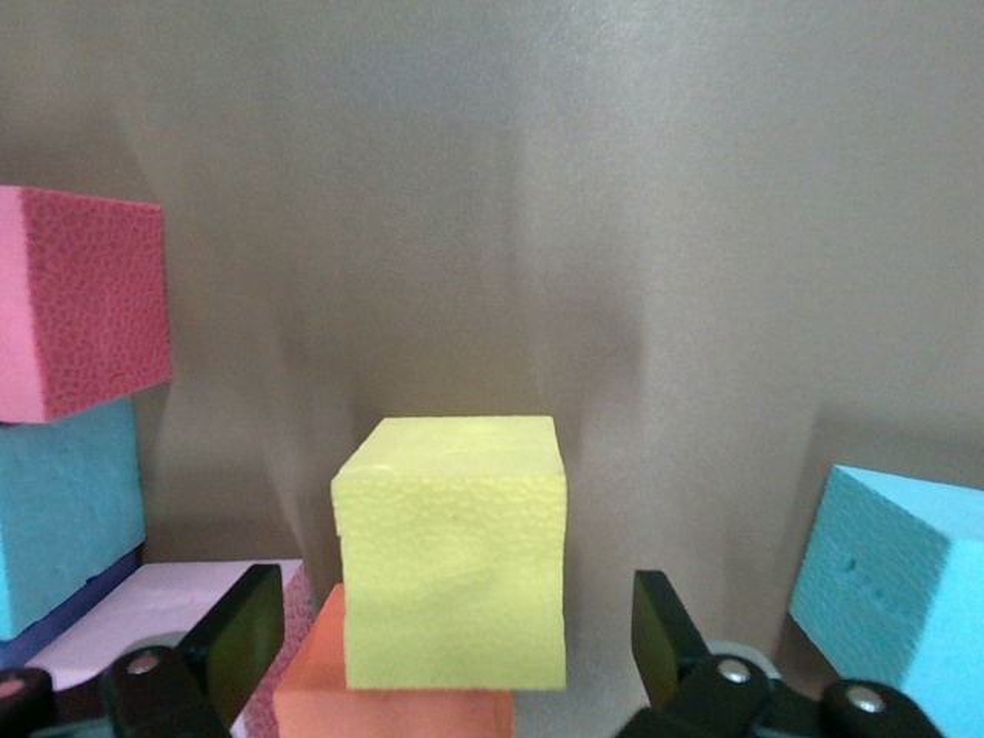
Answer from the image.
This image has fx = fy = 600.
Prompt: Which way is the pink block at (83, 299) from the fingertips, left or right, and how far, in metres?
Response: Left: 0.104 metres.

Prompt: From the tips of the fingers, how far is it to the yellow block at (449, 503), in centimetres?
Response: Around 3.5 centimetres.

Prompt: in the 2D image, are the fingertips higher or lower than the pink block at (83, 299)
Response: Lower.

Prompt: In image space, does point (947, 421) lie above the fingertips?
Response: Yes.

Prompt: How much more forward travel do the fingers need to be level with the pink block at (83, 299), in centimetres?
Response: Around 0.7 centimetres.

